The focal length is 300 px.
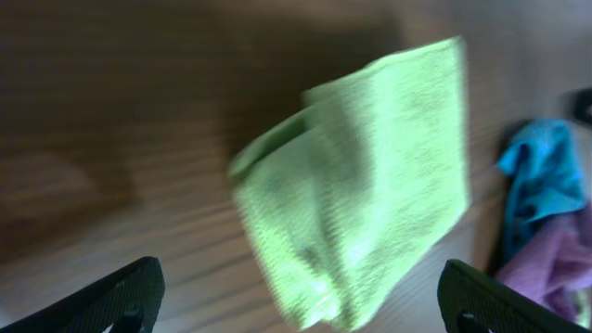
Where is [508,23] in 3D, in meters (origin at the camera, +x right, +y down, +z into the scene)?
(0.238, -0.160, 0.333)

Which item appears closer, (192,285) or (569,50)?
(192,285)

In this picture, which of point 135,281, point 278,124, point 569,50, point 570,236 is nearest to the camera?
point 135,281

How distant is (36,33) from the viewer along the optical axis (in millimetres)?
103

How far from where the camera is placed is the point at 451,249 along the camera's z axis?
0.277 meters

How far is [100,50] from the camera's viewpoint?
4.47 inches

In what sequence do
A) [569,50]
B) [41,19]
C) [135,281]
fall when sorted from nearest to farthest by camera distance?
[135,281] → [41,19] → [569,50]

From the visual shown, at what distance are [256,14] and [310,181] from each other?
0.288ft

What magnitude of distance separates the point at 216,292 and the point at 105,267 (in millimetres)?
50

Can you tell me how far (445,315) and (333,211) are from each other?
63 mm

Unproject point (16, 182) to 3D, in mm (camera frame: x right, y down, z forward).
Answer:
(-94, 5, 101)

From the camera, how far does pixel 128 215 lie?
121 mm

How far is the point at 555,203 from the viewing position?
1.061ft

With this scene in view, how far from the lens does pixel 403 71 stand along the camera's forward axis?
6.37 inches

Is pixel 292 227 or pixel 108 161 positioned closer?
pixel 108 161

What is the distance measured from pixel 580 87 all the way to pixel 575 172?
265 mm

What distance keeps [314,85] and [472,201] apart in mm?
223

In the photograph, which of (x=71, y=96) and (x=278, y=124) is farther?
(x=278, y=124)

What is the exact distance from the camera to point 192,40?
13.3cm

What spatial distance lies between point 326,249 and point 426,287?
0.158m

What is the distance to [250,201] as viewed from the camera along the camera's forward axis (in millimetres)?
141

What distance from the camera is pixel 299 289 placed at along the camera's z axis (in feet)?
0.500

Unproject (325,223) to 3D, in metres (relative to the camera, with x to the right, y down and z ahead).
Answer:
(0.014, 0.027, 0.143)
